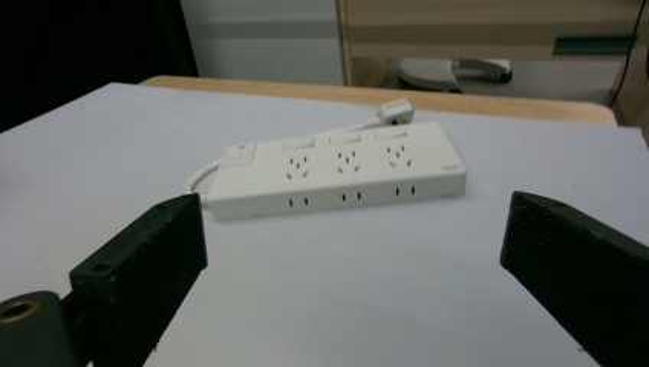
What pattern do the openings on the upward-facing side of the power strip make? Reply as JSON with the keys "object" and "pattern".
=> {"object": "power strip", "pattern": "a row of three groups of small dark socket slots"}
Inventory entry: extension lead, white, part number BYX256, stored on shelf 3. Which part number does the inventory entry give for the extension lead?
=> The part number given is BYX256.
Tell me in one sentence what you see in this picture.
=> A white power strip with its cord and plug lies on a pale tabletop, with the dark jaws of my gripper on either side of the view.
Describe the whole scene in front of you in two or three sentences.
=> I'm looking across a pale tabletop with a light wood-coloured edge at the back, and a white multi-socket power strip is lying on it. The strip's white plug rests just behind it, and my black gripper jaws show at the left and right. Behind the table are light panels and the pale base of something standing on the floor.
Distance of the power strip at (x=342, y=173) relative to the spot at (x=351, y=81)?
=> 138.5 centimetres
